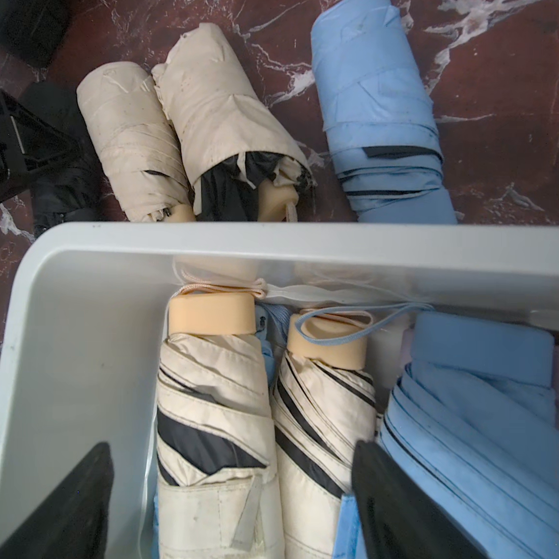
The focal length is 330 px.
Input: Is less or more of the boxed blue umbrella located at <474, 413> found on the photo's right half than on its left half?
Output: More
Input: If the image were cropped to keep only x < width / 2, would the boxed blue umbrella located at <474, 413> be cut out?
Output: Yes
